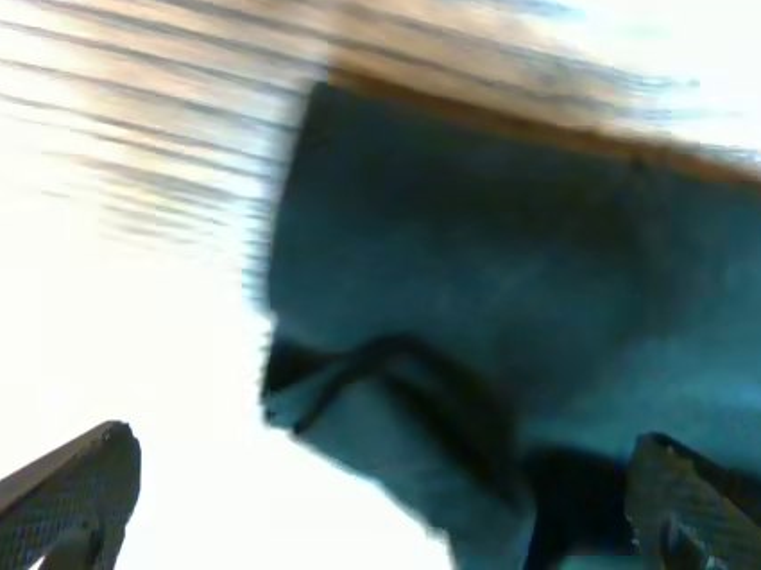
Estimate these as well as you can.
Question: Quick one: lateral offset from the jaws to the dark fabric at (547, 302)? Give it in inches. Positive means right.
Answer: +1.5

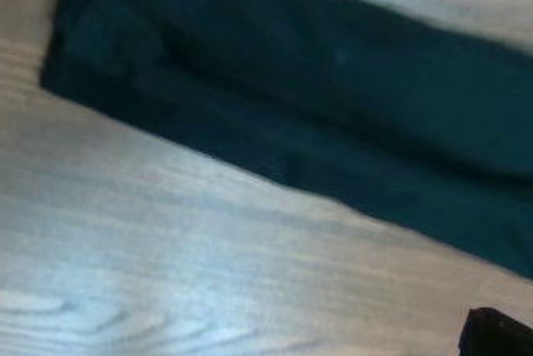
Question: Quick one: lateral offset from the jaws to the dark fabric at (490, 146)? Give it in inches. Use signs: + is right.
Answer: +7.0

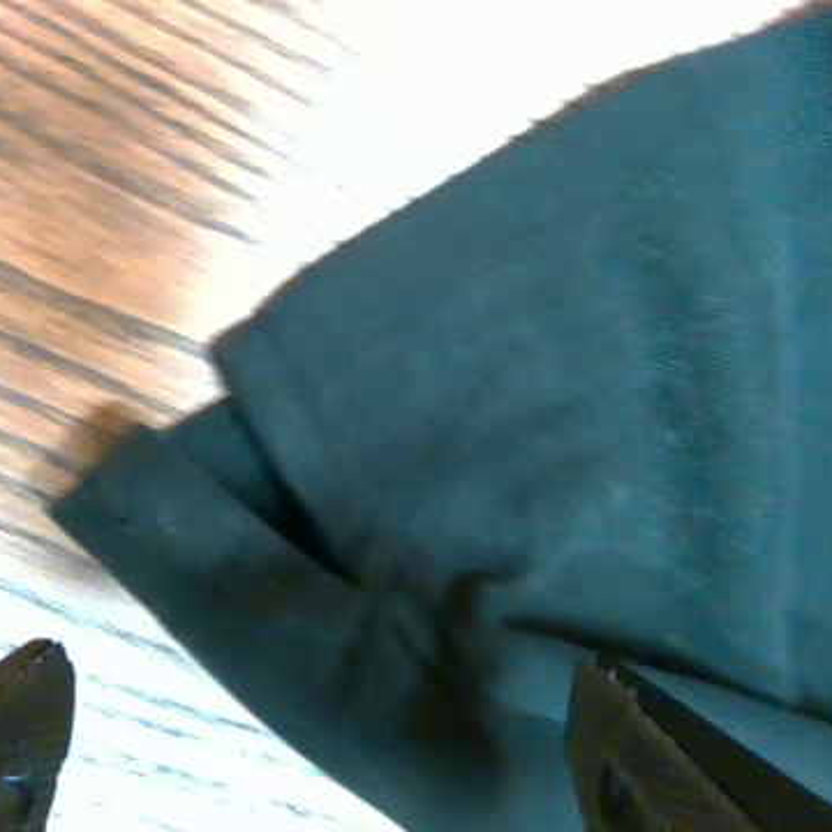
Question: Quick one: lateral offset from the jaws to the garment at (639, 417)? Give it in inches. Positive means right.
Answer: +2.1

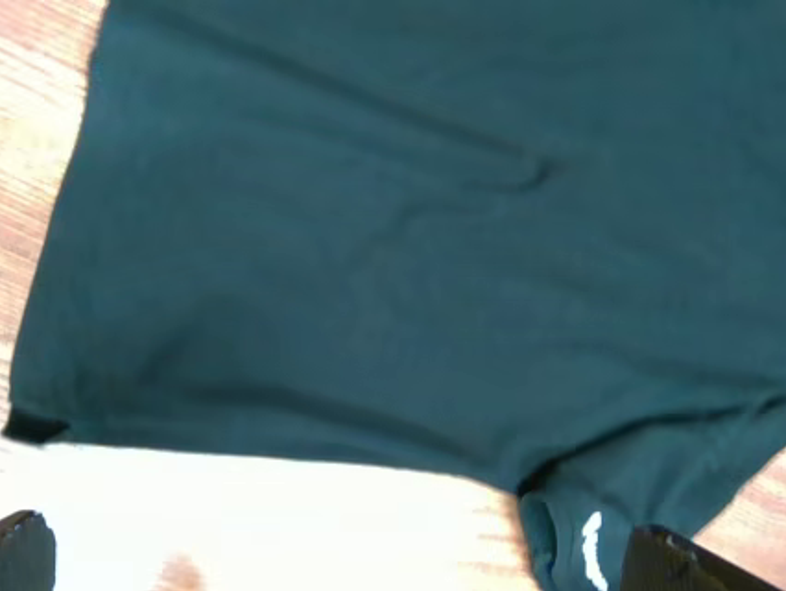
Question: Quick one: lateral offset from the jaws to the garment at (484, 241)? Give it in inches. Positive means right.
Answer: +3.9

